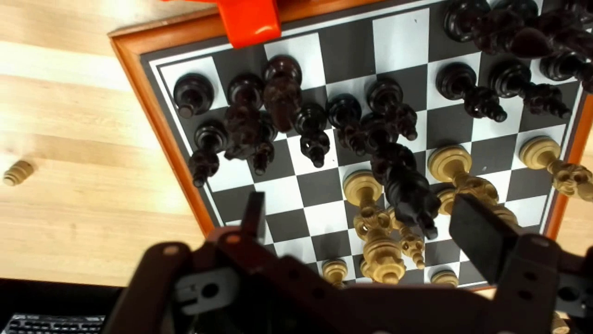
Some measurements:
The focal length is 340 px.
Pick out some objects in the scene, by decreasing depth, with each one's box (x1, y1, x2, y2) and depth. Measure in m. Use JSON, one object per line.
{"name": "beige wooden chess piece", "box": [431, 270, 459, 288], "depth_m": 0.387}
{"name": "chessboard", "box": [139, 0, 585, 289], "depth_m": 0.338}
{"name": "beige wooden chess piece", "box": [388, 206, 425, 269], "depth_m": 0.297}
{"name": "beige wooden chess piece", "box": [428, 146, 517, 225], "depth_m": 0.292}
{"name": "black chess piece", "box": [189, 121, 228, 187], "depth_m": 0.271}
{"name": "black chess piece", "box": [293, 103, 330, 168], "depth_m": 0.265}
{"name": "black chess piece", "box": [326, 94, 366, 156], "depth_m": 0.262}
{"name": "beige wooden chess piece", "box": [519, 136, 593, 202], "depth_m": 0.258}
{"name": "black chess piece", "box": [367, 78, 417, 141], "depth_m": 0.257}
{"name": "black chess piece", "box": [489, 60, 571, 119], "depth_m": 0.254}
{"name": "black chess piece", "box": [436, 63, 507, 122], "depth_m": 0.253}
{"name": "black chess piece", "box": [540, 51, 593, 94], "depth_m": 0.249}
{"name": "black chess piece", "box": [173, 73, 214, 119], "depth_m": 0.248}
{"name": "black chess piece", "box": [263, 55, 302, 133], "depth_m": 0.243}
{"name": "beige wooden chess piece", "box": [343, 171, 405, 284], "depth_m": 0.240}
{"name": "black chess piece", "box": [371, 142, 441, 239], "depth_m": 0.229}
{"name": "black chess piece", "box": [224, 74, 263, 160], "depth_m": 0.213}
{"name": "black chess piece", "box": [443, 0, 553, 59], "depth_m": 0.192}
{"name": "red plastic object", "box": [185, 0, 281, 48], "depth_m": 0.186}

